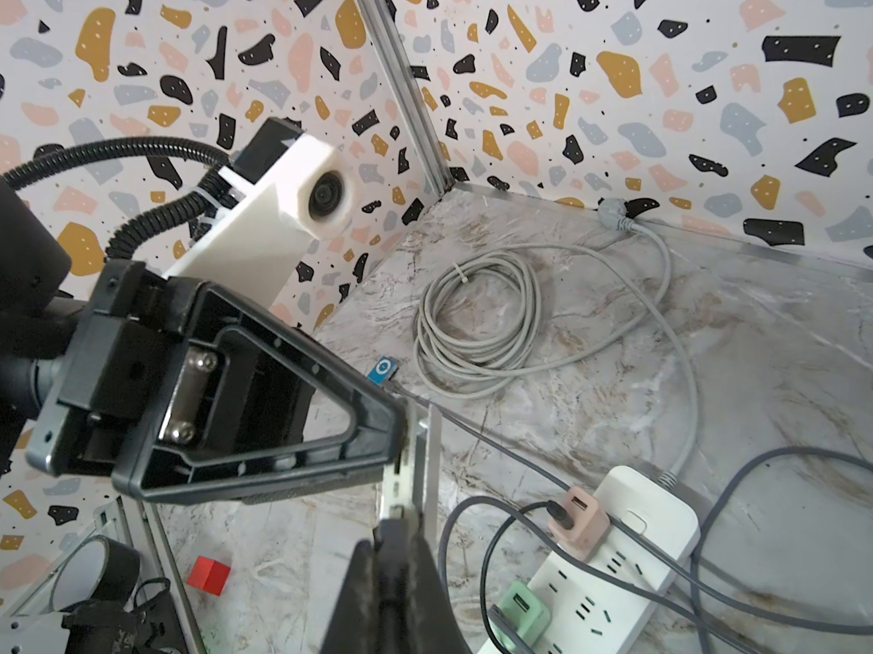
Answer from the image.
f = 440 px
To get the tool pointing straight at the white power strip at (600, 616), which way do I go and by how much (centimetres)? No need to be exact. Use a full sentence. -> Before approaching the white power strip at (600, 616), the arm must first move 16cm to the right and 26cm down.
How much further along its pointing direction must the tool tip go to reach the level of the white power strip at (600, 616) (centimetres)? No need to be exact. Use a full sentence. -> The forward offset of the white power strip at (600, 616) from the gripper's fingertips along the gripper's pointing direction is 14cm.
